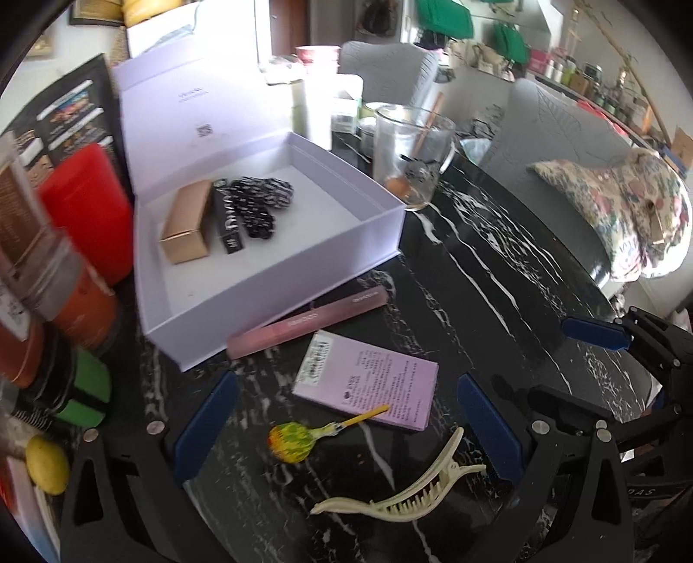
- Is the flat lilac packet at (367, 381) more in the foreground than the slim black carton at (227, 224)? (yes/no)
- yes
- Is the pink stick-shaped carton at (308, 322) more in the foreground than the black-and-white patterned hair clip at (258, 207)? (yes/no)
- yes
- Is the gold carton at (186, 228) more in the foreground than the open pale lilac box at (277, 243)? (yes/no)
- yes
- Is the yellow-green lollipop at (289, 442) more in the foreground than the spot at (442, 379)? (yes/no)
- yes
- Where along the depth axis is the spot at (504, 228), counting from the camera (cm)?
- The spot at (504, 228) sits about 29.1 centimeters away.
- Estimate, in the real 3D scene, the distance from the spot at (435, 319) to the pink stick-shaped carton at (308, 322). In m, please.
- ~0.105 meters
